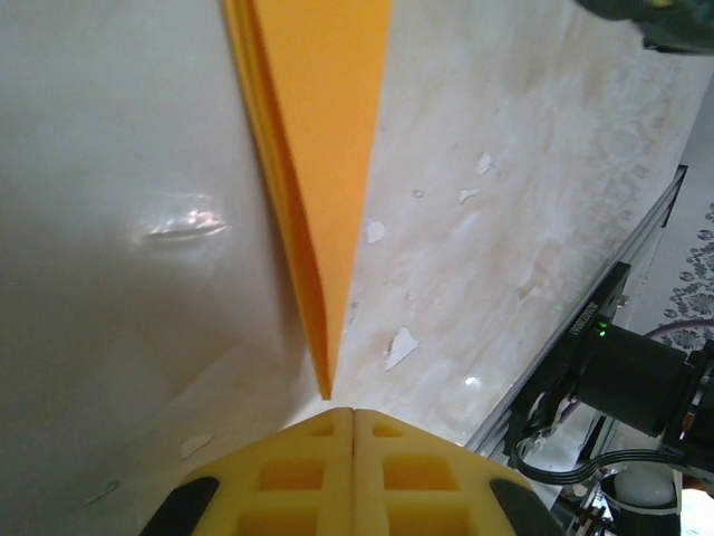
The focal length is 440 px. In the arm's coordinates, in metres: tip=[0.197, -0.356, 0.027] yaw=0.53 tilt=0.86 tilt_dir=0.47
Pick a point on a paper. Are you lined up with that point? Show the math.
Paper: pixel (325, 134)
Where the gripper would land if lowered straight down: (310, 402)
Error right in the picture ≈ 0.003 m
Error up in the picture ≈ 0.060 m
Picture right, in the arm's axes = (cos(yaw), sin(yaw)) = (cos(0.53), sin(0.53)) = (0.863, 0.506)
Picture up, in the arm's axes = (-sin(yaw), cos(yaw)) = (-0.506, 0.863)
Move = error right × picture right + error up × picture up = 0.003 × (0.863, 0.506) + 0.060 × (-0.506, 0.863) = (-0.028, 0.053) m
Goal = tip + move = (0.197, -0.356) + (-0.028, 0.053) = (0.169, -0.303) m
Length of the move = √((-0.028)² + 0.053²) = 0.060 m
Lined up (within 0.02 m)? 0.060 ≥ 0.02, so no
